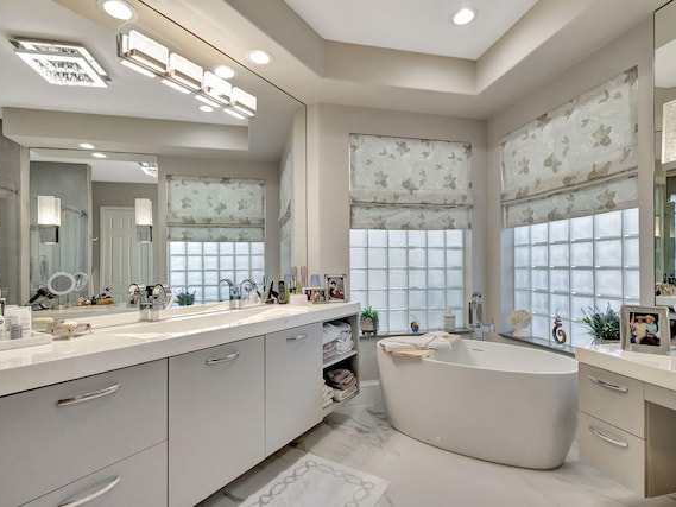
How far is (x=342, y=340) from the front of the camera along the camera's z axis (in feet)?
8.67

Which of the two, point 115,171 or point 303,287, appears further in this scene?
point 303,287

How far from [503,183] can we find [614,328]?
4.87 ft

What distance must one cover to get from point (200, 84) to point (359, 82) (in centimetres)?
109

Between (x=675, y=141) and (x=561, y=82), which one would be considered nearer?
(x=675, y=141)

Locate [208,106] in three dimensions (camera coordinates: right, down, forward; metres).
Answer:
(-0.80, -0.91, 2.27)

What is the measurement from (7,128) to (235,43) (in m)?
1.21

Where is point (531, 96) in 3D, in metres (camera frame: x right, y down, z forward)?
(1.51, -1.22, 2.83)

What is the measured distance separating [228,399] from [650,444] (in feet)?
5.86

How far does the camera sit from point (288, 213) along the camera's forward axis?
2762mm

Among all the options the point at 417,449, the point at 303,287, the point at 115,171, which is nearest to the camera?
the point at 115,171

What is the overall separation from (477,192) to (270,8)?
2240 mm

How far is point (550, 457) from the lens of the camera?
198 cm

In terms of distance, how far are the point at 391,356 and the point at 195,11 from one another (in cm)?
230

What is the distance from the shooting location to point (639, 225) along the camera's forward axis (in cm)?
206

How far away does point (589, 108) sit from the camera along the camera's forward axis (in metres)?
2.34

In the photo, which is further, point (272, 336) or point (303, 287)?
point (303, 287)

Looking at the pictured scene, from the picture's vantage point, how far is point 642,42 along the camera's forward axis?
2032 millimetres

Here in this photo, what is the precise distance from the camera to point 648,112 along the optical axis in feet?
6.60

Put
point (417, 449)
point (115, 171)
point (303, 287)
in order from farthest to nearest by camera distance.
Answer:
point (303, 287)
point (417, 449)
point (115, 171)

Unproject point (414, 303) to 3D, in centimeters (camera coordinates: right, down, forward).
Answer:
(70, 46, 333)

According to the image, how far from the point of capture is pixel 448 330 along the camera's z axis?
3228 mm

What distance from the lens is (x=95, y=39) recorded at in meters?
1.74
